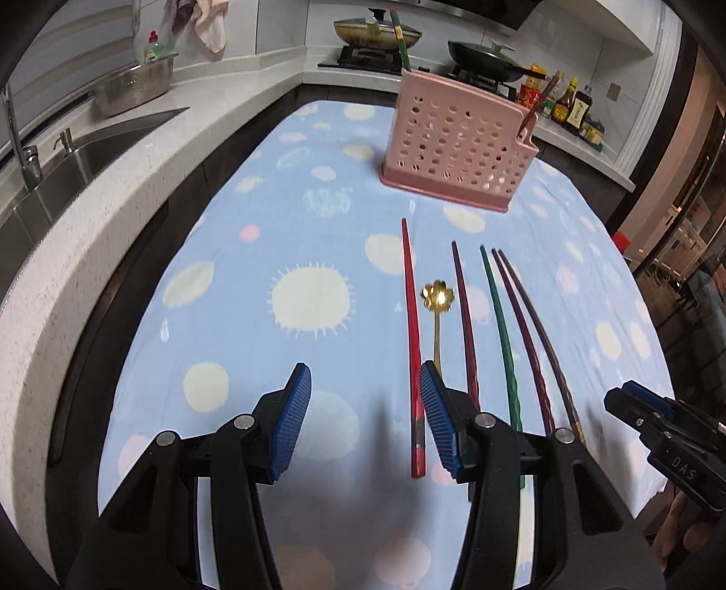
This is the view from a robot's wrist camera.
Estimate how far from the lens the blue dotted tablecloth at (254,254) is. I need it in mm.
226
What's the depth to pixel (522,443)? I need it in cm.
6.6
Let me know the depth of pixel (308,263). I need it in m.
0.230
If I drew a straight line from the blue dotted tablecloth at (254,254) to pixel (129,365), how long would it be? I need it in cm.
14.2
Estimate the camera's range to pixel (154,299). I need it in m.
0.189
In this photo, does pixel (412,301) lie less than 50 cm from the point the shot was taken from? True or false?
true
